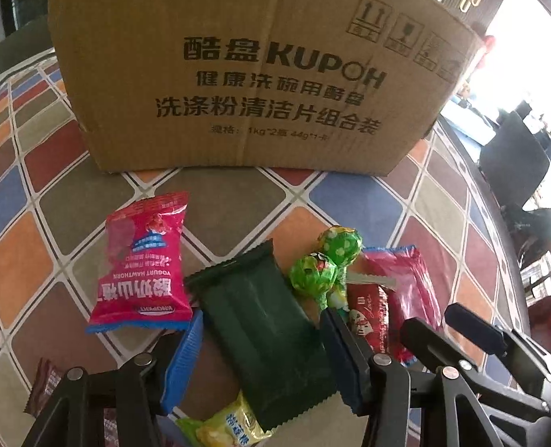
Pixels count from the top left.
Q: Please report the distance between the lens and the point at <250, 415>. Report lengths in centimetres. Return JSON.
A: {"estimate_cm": 8.9}
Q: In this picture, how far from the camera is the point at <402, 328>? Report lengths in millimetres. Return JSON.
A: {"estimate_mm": 115}
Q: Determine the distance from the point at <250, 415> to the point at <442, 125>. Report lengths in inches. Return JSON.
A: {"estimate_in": 18.2}
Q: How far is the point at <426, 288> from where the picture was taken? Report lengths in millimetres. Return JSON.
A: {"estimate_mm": 138}
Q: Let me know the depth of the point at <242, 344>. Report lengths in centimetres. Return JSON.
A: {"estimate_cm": 10.4}
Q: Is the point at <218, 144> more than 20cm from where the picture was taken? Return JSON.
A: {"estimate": false}
